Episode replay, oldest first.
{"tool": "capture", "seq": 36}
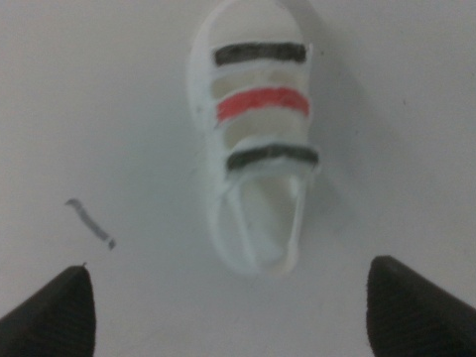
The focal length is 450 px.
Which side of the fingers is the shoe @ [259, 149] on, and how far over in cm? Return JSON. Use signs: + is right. {"right_cm": 1.3}
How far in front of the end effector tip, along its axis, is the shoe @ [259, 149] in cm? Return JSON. {"estimate_cm": 8.1}
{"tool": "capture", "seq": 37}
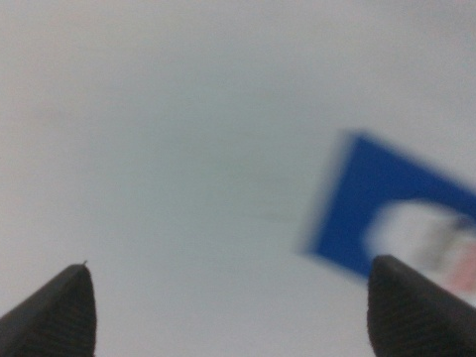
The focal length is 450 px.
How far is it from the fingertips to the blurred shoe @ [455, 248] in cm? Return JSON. {"estimate_cm": 24.9}
